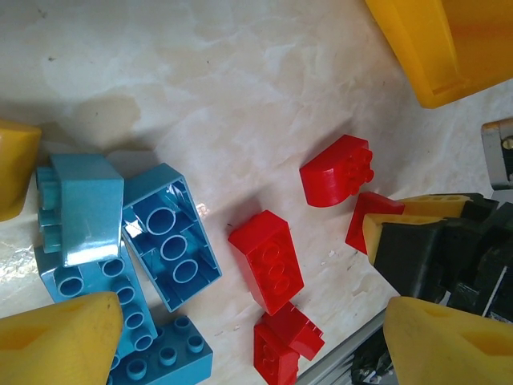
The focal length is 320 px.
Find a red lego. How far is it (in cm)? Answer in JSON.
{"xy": [268, 261], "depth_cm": 18.7}
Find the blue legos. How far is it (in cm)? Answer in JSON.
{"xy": [160, 241], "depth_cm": 13.7}
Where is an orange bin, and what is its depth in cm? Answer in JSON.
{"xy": [449, 49], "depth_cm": 18.2}
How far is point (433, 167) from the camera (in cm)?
33.9
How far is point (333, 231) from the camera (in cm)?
26.1
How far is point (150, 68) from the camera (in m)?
0.129
